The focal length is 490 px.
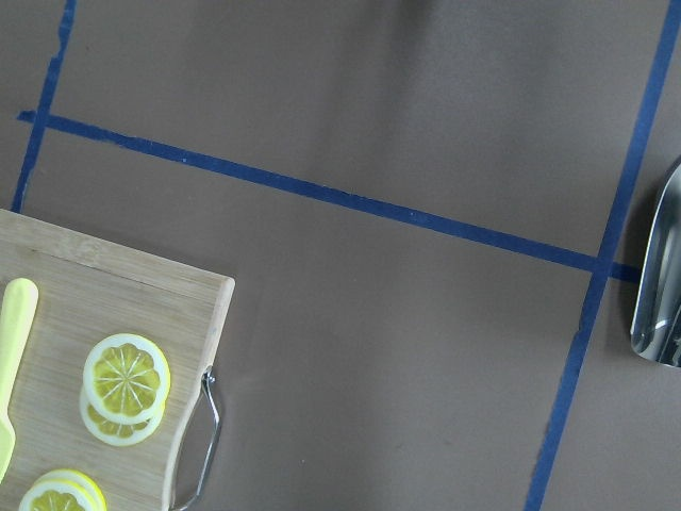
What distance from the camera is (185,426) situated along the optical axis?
33.2 cm

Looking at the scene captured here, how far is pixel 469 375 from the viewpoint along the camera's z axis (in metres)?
0.326

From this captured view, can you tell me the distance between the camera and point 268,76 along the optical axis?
0.340 meters

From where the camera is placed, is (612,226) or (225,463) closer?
(612,226)

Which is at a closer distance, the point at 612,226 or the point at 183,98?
the point at 612,226

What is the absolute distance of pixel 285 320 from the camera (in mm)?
338

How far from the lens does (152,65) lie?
0.349m

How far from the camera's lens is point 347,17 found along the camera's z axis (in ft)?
1.100

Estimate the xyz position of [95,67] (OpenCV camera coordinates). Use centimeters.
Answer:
(-17.7, -13.4, 35.3)

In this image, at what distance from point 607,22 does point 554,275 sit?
0.168 m

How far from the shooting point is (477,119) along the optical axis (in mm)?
326

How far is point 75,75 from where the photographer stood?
354 millimetres

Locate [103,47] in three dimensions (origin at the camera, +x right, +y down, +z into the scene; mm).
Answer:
(-171, -148, 352)

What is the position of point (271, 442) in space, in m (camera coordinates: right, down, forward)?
(-0.048, 0.129, 0.338)

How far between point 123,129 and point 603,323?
352 millimetres

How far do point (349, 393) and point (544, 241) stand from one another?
0.538 ft

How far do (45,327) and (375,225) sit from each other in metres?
0.236

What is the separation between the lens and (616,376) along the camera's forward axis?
317 mm

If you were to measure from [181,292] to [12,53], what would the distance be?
22.1 cm

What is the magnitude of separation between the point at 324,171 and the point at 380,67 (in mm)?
80
